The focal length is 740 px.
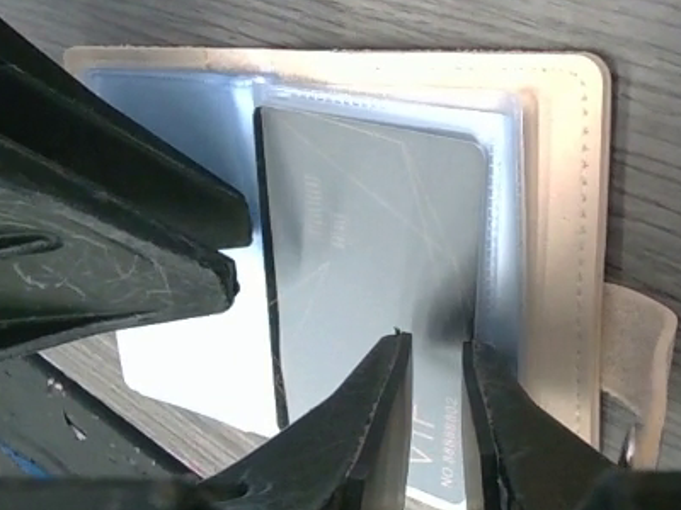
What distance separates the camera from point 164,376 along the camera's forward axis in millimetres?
231

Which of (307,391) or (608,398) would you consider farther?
(307,391)

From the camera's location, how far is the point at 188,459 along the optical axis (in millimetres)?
252

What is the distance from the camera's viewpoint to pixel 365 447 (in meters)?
0.091

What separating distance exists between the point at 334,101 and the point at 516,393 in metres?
0.074

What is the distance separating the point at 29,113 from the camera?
16.3cm

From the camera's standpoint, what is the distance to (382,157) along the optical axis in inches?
5.80

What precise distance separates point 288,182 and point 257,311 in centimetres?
3.8

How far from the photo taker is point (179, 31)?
0.188m

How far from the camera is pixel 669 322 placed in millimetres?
122

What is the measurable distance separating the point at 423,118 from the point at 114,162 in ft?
0.233

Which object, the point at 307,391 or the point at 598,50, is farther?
the point at 307,391

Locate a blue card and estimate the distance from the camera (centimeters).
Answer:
(188,364), 22.0 centimeters

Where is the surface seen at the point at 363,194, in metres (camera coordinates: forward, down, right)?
(0.153, -0.012, 0.005)

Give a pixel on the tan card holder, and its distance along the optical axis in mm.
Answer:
(560,203), 126 mm

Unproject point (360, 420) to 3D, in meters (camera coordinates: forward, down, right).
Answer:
(0.099, 0.022, 0.003)

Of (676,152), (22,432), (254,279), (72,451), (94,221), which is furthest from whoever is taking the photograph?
(22,432)

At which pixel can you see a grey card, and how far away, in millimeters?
(375, 237), 155 millimeters

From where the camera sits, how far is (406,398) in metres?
0.145

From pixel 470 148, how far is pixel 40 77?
92 mm
